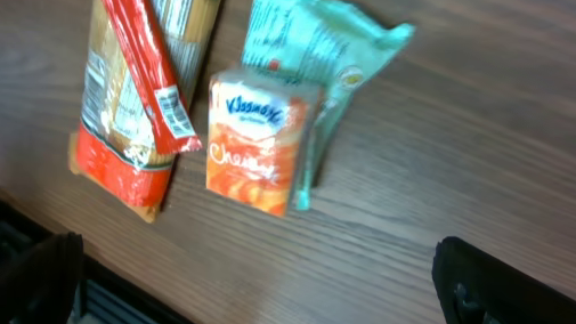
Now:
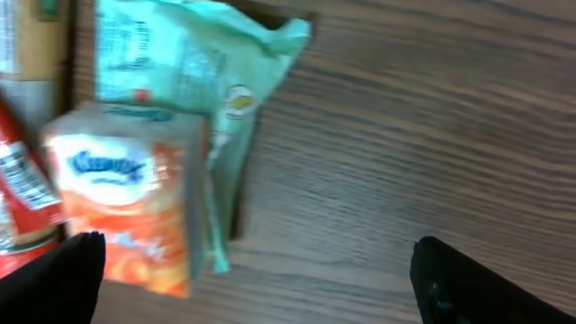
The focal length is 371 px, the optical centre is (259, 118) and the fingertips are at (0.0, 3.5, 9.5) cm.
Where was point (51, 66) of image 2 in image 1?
[204, 33]
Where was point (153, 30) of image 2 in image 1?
[295, 17]
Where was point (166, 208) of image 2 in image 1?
[287, 145]
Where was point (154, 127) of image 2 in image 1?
[289, 87]
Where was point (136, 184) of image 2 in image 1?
[272, 124]
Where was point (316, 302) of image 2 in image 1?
[370, 249]
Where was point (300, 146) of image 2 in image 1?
[383, 121]
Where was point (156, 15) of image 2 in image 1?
[299, 7]
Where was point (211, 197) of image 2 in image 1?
[312, 147]
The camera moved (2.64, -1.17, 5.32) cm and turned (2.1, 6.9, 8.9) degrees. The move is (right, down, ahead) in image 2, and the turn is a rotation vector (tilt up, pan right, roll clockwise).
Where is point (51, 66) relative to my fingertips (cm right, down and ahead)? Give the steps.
Same point in image 1: (204, 33)
Lens distortion: small
Without the rotation = (204, 33) rotated by (-2.1, -6.9, -8.9) degrees = (146, 58)
Shift in x = 146 - 51 = 95 px
Pixels from centre = 146 - 259 = -113 px
Depth = (focal length * move right - pixels from centre * move ahead) / shift = (371 * 2.64 - (-113) * 5.32) / 95 = (979.44 - (-601.16)) / 95 = 1580.6 / 95 = 16.6 cm
Right of the camera = (x - centre x) * depth / focal length = (51 - 259) * 16.6 / 371 = -9.3 cm
Down from the camera = (y - centre y) * depth / focal length = (66 - 118) * 16.6 / 371 = -2.3 cm
From the fingertips = (right, down, depth) - fingertips = (-9.3, -2.3, 16.6) - (0.0, 3.5, 9.5) = (-9.3, -5.8, 7.1) cm
Between the fingers? no
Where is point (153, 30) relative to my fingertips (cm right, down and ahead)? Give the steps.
Same point in image 1: (295, 17)
Lens distortion: small
Without the rotation = (295, 17) rotated by (-2.1, -6.9, -8.9) degrees = (235, 31)
Shift in x = 235 - 153 = 82 px
Pixels from centre = 235 - 259 = -24 px
Depth = (focal length * move right - pixels from centre * move ahead) / shift = (371 * 2.64 - (-24) * 5.32) / 82 = (979.44 - (-127.68)) / 82 = 1107.12 / 82 = 13.5 cm
Right of the camera = (x - centre x) * depth / focal length = (153 - 259) * 13.5 / 371 = -3.9 cm
Down from the camera = (y - centre y) * depth / focal length = (30 - 118) * 13.5 / 371 = -3.2 cm
From the fingertips = (right, down, depth) - fingertips = (-3.9, -3.2, 13.5) - (0.0, 3.5, 9.5) = (-3.9, -6.7, 4.0) cm
Between the fingers? no
